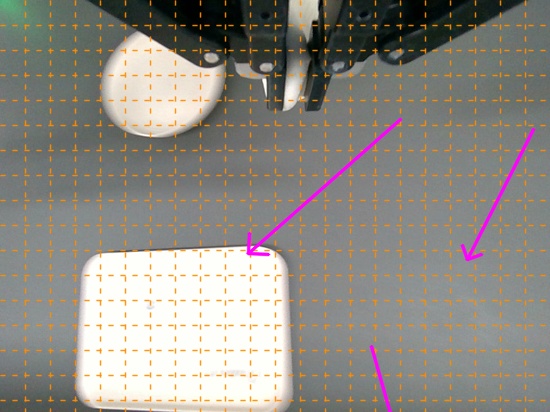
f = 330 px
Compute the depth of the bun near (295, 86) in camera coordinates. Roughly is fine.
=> 6 inches.
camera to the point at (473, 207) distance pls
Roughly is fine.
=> 17 inches.
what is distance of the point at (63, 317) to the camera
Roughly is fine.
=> 21 inches.
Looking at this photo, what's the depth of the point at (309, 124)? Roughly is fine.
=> 20 inches.
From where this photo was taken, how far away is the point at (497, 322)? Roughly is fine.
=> 16 inches.
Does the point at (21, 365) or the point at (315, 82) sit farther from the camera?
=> The point at (21, 365).
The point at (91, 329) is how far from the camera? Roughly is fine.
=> 20 inches.
